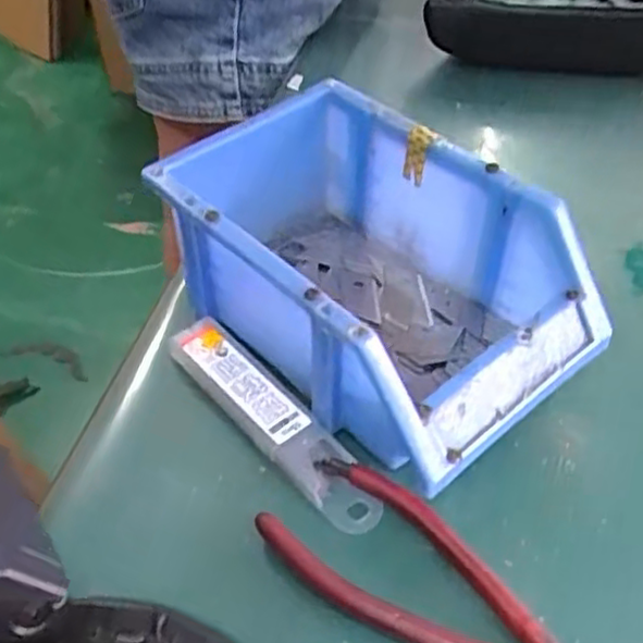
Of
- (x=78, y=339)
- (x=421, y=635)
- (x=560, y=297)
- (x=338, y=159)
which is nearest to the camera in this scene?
(x=421, y=635)

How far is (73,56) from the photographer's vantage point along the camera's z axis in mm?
1900

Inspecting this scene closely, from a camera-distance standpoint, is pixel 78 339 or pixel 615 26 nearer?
pixel 615 26

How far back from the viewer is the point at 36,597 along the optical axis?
218 millimetres

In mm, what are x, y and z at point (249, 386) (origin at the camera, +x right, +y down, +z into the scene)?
(-32, 29, 349)

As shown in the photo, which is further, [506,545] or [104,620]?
[506,545]

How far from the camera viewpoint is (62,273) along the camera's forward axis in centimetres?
147.9

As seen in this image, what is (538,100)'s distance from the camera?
0.561 m

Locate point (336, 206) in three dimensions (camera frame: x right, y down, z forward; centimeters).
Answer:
(0.8, -6.4, 43.6)

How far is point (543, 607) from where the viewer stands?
28.9 cm

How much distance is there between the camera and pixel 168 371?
0.374 metres

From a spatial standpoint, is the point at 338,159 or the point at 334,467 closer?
the point at 334,467

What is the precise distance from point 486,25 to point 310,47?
140 mm

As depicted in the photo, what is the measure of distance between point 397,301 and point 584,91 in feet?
0.857

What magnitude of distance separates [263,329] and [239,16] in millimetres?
296

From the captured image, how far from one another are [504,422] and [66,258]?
4.397ft

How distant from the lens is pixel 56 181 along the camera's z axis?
1.684 m

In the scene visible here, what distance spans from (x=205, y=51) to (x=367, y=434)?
1.179 feet

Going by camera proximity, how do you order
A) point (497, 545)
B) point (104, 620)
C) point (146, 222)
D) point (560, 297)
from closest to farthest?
point (104, 620)
point (497, 545)
point (560, 297)
point (146, 222)

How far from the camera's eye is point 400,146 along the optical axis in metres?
0.382

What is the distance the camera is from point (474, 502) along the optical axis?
0.314m

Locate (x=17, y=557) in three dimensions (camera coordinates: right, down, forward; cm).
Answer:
(-8.8, 6.8, 22.0)

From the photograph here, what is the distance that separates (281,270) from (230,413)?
0.077 meters
